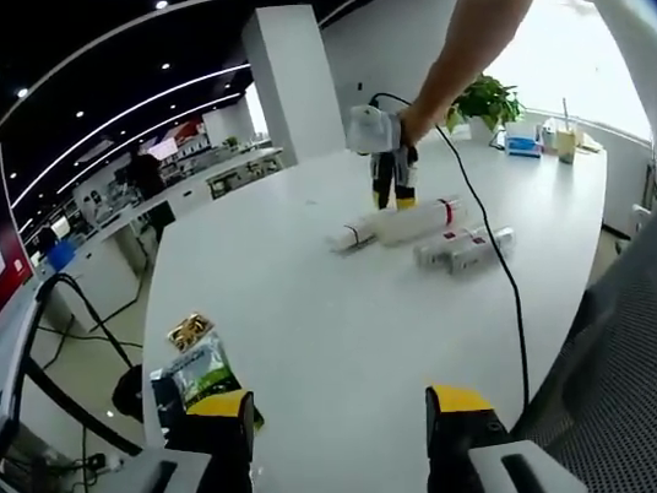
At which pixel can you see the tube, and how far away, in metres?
(354, 232), 0.403 metres

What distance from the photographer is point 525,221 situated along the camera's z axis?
355 mm

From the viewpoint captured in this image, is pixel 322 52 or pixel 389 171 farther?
pixel 322 52

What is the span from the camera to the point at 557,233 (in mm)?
302

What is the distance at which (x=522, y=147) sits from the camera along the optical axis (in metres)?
0.693

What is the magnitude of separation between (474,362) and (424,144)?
1.097 meters

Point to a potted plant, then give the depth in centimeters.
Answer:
(486, 97), 82.1 centimeters

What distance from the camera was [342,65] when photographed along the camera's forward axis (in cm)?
298.7

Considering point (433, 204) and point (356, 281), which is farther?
point (433, 204)

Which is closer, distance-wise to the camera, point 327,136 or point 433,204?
point 433,204

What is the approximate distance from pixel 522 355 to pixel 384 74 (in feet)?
10.957

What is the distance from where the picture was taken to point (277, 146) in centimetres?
294.1

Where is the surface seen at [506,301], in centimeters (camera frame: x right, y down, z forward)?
(19.6, 5.5, 23.1)

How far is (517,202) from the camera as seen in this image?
16.33 inches

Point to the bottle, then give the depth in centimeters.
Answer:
(424,220), 38.0 centimeters

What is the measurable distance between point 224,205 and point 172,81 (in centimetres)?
439.0

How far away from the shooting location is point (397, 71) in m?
2.460

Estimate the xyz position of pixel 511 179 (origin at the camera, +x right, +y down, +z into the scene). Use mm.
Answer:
(462, -185, 526)

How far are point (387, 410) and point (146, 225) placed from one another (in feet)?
15.884

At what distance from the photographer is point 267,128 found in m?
2.910

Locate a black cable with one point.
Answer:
(520, 319)
